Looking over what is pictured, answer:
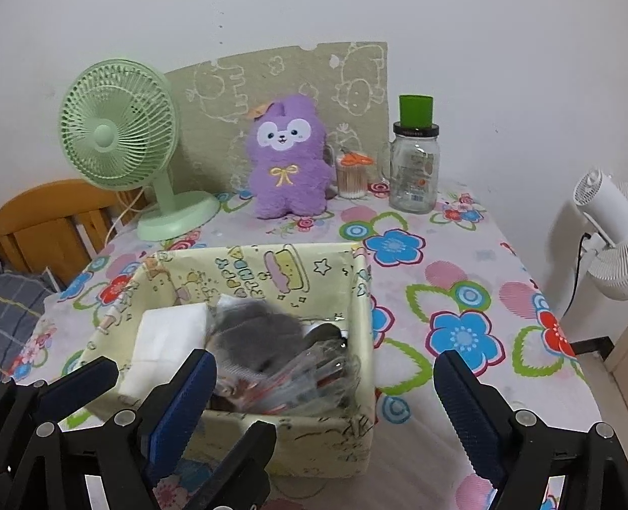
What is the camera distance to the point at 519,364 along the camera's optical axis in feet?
0.754

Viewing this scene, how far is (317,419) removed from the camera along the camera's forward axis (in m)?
0.127

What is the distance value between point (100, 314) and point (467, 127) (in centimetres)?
70.0

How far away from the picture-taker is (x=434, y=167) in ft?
1.445

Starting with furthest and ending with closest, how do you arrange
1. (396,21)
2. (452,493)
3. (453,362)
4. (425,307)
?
(396,21), (425,307), (452,493), (453,362)

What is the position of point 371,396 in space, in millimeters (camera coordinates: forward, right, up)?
(135, 27, -67)

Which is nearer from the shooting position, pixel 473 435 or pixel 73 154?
pixel 473 435

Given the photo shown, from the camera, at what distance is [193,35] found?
45.6 centimetres

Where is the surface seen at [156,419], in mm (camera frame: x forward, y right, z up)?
(69, -44, -45)

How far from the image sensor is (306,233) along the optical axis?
1.512 feet

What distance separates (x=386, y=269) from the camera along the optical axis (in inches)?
14.50

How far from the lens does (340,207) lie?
1.703 ft

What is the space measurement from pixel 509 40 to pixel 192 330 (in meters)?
0.686

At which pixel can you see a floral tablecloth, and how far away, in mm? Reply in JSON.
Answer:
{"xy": [453, 328], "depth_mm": 280}

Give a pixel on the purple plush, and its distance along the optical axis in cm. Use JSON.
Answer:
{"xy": [289, 162], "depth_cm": 47.5}

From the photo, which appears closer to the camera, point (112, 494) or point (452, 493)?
point (112, 494)

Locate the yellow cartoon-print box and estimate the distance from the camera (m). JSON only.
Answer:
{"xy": [327, 439], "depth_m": 0.126}

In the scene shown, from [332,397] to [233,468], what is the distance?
0.071 metres

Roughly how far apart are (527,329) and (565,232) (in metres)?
0.570

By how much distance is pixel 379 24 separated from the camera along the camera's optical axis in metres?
0.432
